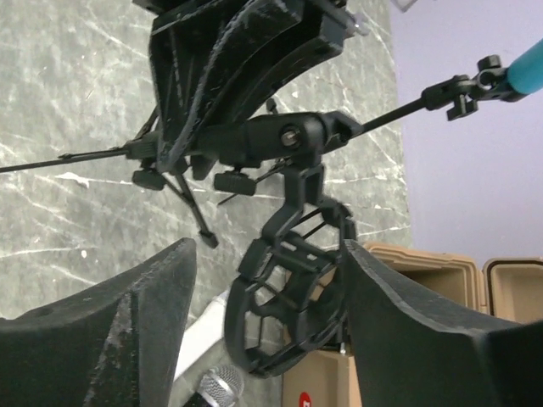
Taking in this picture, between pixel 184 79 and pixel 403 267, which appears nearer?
pixel 184 79

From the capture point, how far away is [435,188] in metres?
0.686

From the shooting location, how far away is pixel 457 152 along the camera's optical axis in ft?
2.150

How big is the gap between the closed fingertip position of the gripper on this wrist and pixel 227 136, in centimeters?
6.4

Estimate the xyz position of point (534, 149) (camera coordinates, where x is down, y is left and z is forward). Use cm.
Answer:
(-8.3, -40.4, 54.9)

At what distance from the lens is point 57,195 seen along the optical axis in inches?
15.94

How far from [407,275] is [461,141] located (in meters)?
0.275

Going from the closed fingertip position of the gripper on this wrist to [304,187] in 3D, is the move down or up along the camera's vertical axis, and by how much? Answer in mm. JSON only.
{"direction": "up", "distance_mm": 25}

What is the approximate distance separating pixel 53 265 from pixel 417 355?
417 mm

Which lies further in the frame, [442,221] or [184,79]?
[442,221]

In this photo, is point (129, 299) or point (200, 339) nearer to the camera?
point (129, 299)

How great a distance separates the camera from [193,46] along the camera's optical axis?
7.86 inches

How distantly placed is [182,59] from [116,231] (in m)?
0.288

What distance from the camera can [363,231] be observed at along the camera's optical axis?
25.48 inches

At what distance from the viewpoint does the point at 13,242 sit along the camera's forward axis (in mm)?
378

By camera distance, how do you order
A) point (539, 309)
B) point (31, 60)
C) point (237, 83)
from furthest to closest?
point (539, 309)
point (31, 60)
point (237, 83)

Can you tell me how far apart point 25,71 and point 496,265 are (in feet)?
2.083

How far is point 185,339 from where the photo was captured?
0.428m

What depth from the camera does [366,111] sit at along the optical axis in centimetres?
70.7

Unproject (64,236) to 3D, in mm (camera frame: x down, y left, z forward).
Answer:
(35, 224, 402)

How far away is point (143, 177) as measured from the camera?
0.245 meters

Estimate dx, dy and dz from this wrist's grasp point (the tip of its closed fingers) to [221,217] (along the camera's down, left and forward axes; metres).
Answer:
(0.001, 0.067, 0.356)

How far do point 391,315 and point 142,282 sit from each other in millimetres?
63

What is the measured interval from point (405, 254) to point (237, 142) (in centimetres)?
32.6

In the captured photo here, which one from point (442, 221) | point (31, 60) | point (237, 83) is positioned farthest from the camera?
point (442, 221)

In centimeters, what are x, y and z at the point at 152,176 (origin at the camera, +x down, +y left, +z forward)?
(-1.8, 7.8, 24.5)

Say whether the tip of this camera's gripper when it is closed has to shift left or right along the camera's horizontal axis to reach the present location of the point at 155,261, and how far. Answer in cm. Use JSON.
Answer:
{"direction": "left", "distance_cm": 3.4}
